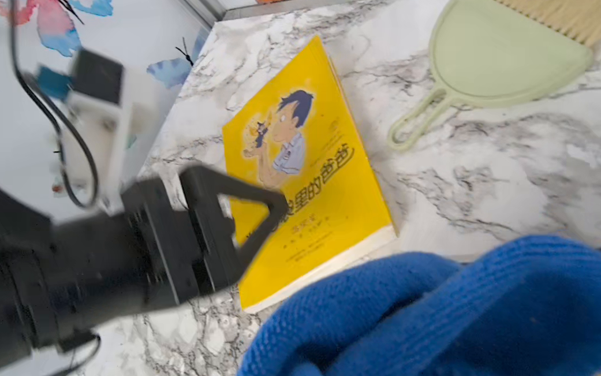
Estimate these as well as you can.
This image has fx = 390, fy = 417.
[INFO] camera depth of point (538, 1): 28 cm
[INFO] point (526, 8) depth estimate: 29 cm
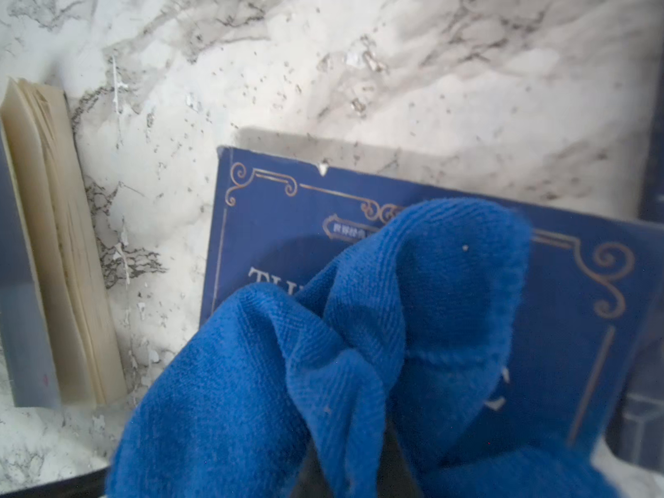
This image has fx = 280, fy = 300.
[INFO] camera depth of point (419, 55): 9 cm
[INFO] point (366, 155) depth estimate: 11 cm
